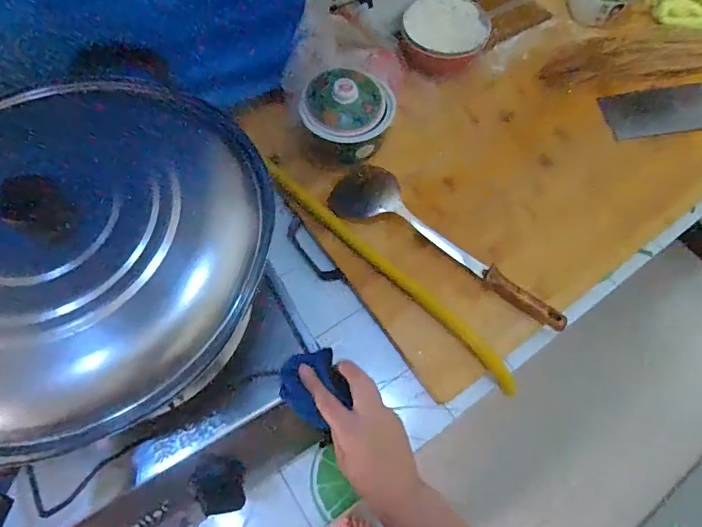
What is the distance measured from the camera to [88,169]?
19.33 inches

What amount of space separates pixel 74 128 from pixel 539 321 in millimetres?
572

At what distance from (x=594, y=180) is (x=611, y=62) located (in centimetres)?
22.0

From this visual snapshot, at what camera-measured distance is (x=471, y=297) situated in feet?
1.986

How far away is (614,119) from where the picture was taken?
2.367 ft

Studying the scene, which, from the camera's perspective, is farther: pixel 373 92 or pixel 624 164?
pixel 624 164

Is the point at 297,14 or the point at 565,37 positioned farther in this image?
the point at 565,37

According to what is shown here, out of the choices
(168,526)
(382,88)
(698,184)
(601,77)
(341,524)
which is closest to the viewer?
(168,526)

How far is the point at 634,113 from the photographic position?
71.6cm

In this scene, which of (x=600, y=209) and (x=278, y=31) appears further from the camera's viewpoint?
(x=600, y=209)

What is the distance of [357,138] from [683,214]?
1.651 feet

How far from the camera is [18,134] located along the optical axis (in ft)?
1.450

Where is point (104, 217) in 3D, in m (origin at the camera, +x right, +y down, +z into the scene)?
(-0.264, -0.050, 0.503)

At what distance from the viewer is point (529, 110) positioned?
754mm

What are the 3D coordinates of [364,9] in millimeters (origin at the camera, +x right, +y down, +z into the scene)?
(22, -390, 690)

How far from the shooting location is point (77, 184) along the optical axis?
18.96 inches

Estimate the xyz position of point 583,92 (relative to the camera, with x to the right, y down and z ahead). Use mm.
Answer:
(391, -287, 743)

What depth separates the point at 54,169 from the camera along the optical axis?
18.28 inches

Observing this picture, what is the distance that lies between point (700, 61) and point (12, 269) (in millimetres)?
1003

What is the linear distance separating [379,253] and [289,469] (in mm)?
286

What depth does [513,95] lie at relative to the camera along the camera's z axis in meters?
0.765

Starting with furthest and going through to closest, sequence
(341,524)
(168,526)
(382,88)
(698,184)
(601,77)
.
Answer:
1. (341,524)
2. (601,77)
3. (698,184)
4. (382,88)
5. (168,526)

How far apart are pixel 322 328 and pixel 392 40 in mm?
464
